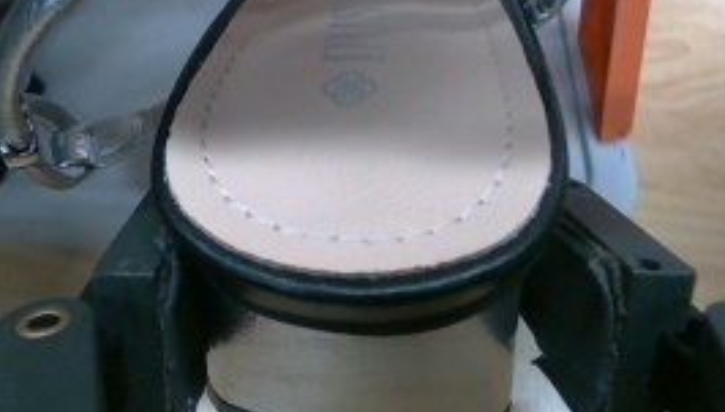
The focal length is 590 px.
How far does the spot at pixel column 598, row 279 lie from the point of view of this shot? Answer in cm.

7.3 centimetres

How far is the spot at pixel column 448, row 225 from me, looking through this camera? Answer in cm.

7.2 centimetres

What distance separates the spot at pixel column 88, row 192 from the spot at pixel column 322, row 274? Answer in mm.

111 millimetres

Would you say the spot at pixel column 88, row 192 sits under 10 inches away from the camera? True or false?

true

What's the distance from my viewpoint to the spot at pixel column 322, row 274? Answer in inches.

2.6 inches

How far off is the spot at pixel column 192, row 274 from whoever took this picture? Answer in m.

0.077 metres

